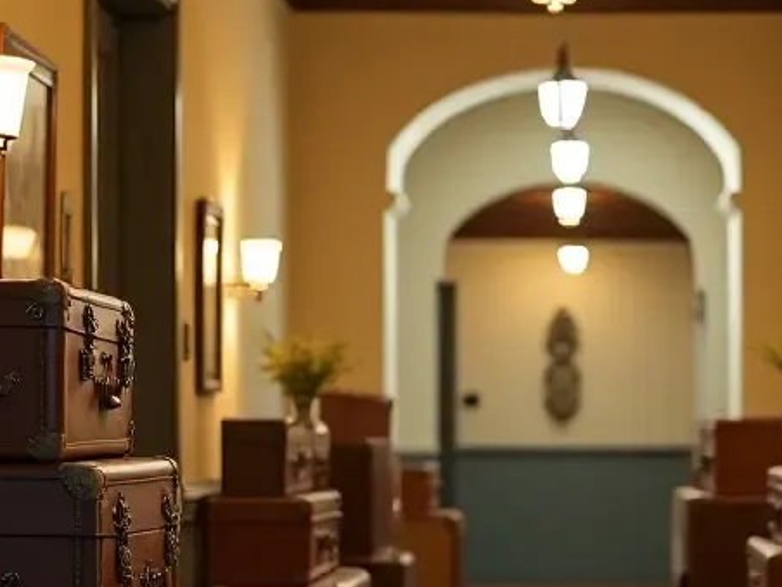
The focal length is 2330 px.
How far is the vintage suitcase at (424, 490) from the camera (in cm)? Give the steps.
Opposite edges: (421, 461), (421, 517)
Actual span ≈ 29.3 cm
Apparent span = 517 - 461 = 56 px
Distance = focal length · actual span / apparent span = 2330 · 29.3 / 56 = 1219.1 cm
